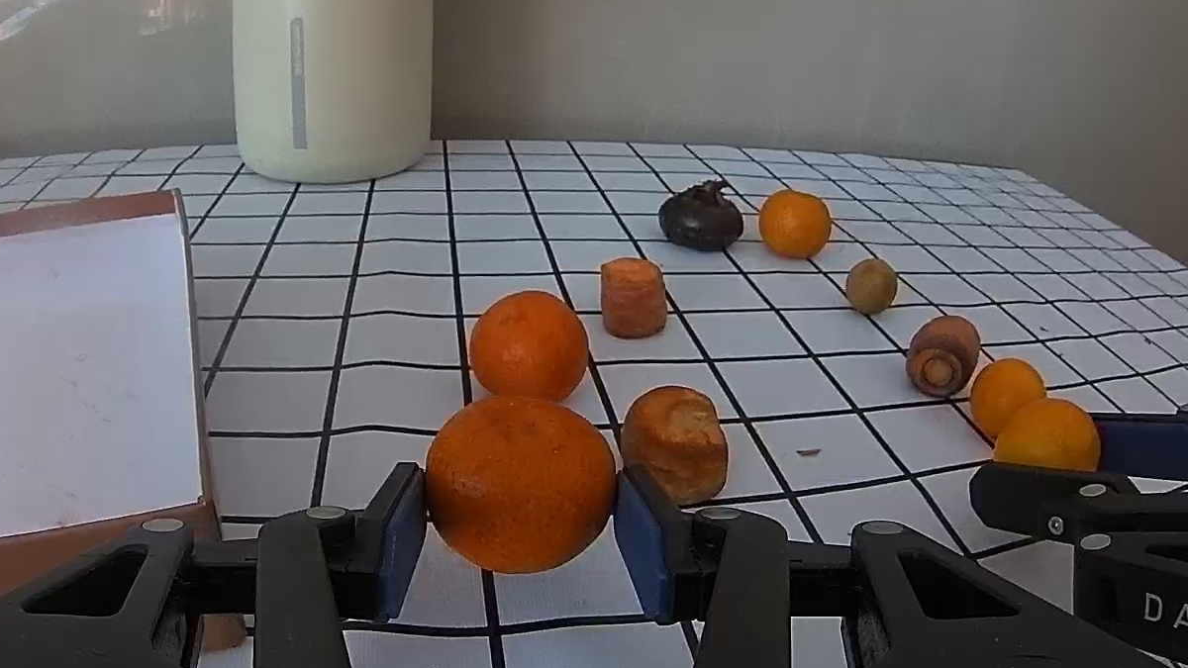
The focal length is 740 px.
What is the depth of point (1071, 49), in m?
0.607
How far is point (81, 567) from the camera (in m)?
0.078
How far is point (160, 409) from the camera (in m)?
0.232
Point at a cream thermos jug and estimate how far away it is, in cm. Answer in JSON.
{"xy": [333, 0], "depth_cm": 40.4}
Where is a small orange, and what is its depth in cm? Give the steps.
Position in the image: (520, 478)
Endpoints: (520, 397), (520, 572)
Span in pixels = 572 - 397 = 175 px
Real span ≈ 3.5 cm
Depth = focal length × real span / span in pixels = 740 × 3.5 / 175 = 14.8 cm
